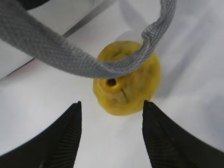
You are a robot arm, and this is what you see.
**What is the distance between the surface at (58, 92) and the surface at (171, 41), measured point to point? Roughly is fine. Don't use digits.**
Seventeen centimetres.

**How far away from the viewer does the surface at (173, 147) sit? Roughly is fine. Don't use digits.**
Seven centimetres.

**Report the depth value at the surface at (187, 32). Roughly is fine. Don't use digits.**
Twenty-four centimetres.

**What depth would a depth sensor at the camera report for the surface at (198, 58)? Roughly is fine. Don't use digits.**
Twenty-two centimetres.

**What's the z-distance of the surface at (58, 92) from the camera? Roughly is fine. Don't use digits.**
Twenty-three centimetres.

